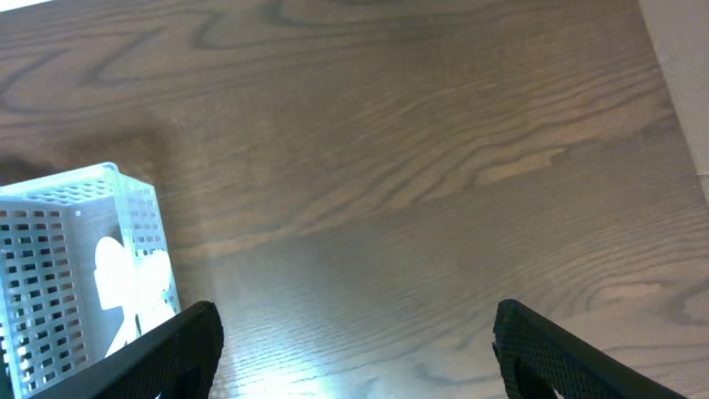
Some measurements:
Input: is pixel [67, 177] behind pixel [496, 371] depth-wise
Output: nope
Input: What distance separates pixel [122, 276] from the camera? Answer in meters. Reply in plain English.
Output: The camera is 0.402 m from pixel [122, 276].
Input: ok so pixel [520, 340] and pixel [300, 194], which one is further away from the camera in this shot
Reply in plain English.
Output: Farther: pixel [300, 194]
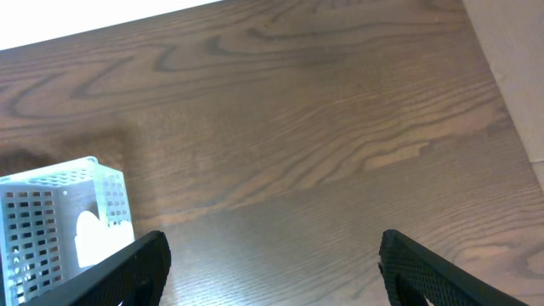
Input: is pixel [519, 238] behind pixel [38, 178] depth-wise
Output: yep
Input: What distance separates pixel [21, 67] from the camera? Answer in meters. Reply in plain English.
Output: The camera is 0.453 m from pixel [21, 67].
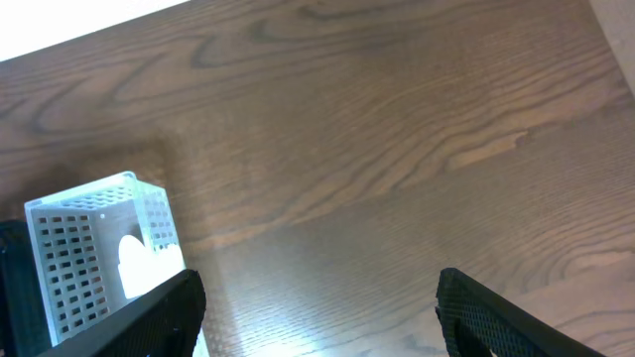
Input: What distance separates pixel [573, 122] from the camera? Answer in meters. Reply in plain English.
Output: The camera is 0.431 m from pixel [573, 122].
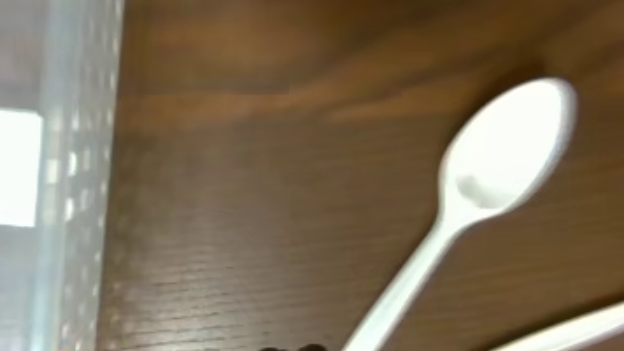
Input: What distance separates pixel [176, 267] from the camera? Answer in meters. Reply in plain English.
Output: The camera is 0.234 m from pixel [176, 267].
